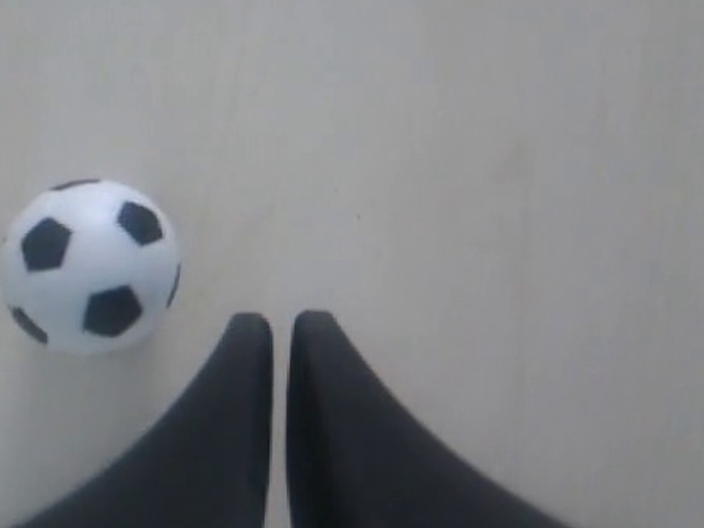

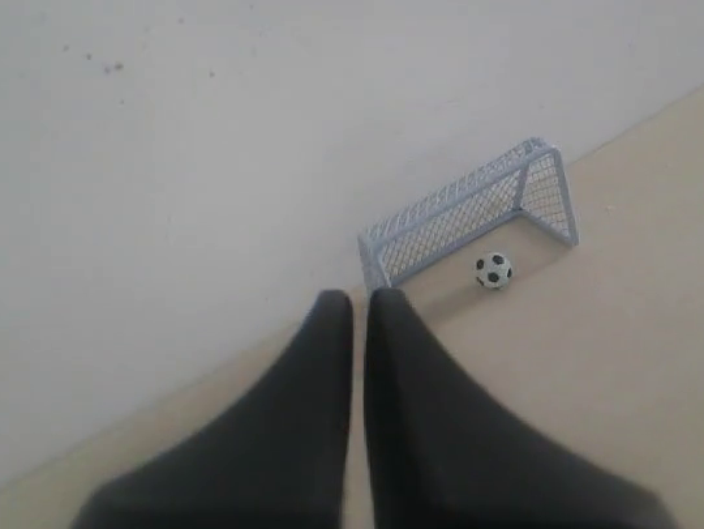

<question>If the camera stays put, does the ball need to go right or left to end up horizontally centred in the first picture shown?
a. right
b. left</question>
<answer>a</answer>
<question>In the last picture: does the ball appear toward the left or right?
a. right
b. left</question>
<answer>a</answer>
